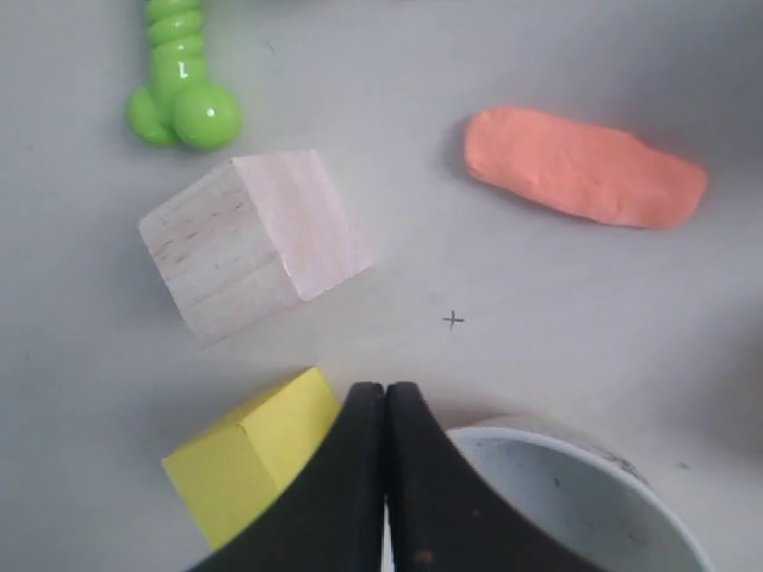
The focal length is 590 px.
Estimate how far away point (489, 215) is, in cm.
23.8
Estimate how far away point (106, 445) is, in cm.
39.3
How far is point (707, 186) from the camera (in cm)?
20.1
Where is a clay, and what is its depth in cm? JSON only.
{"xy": [597, 173], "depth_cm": 20.6}
